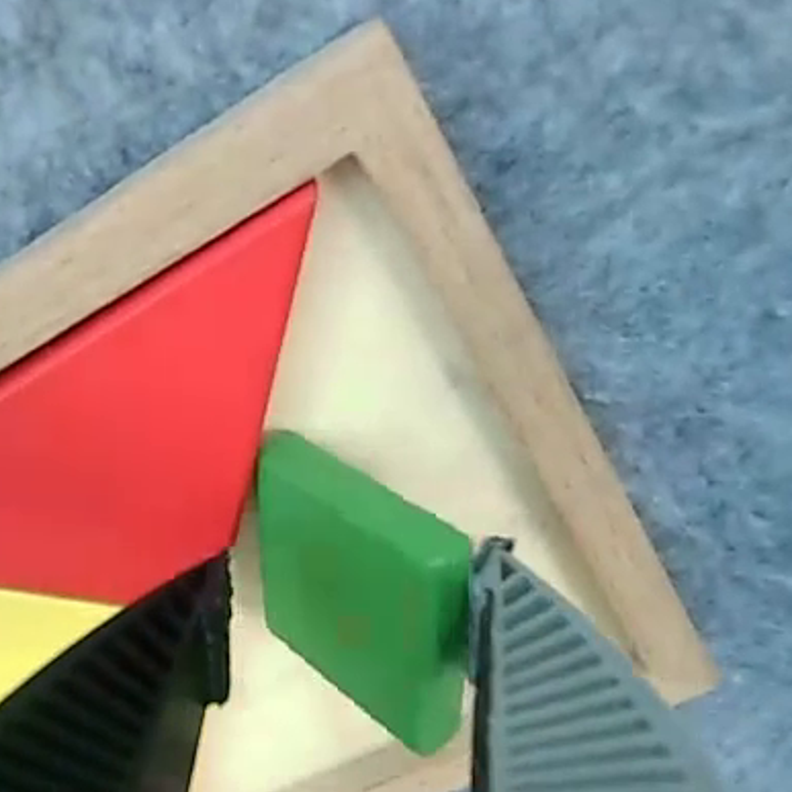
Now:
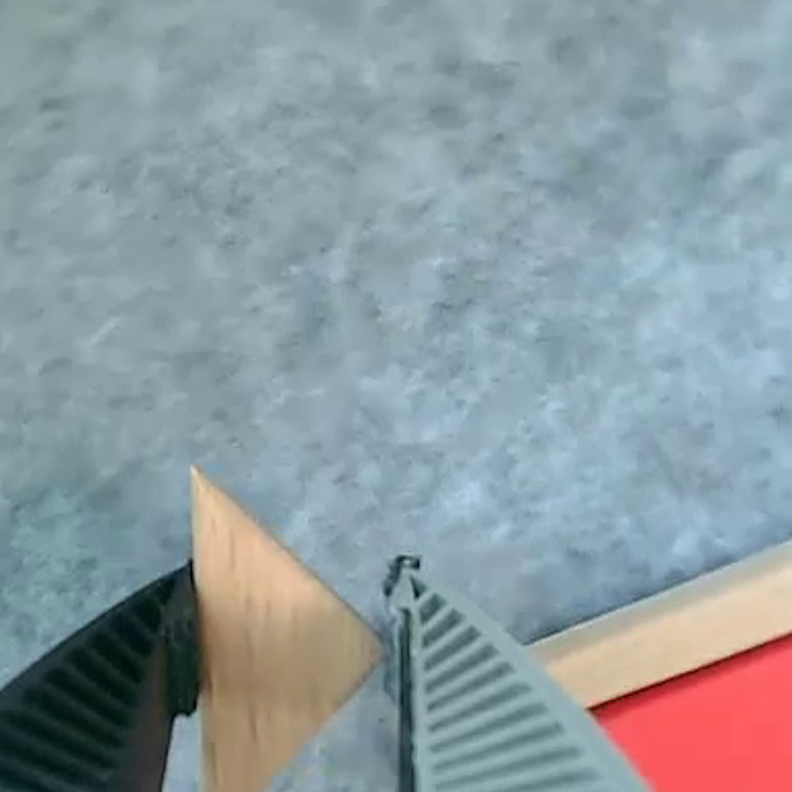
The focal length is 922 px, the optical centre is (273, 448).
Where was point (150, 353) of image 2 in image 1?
out of view
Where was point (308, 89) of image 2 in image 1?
out of view
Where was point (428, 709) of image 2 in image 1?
on the gripper
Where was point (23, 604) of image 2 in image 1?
out of view
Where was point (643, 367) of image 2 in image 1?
out of view
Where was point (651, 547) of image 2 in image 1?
out of view
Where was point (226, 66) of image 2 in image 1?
out of view
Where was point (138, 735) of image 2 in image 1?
on the gripper
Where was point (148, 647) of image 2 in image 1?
on the gripper
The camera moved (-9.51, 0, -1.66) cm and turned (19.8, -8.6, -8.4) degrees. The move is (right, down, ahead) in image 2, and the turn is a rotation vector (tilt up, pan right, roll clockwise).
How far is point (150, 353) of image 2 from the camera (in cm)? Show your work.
Match in image 1: out of view, so can't triangulate
Depth by eye ~ 15.9 cm
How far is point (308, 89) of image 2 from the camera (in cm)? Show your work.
Match in image 1: out of view, so can't triangulate
Depth by eye ~ 14.6 cm
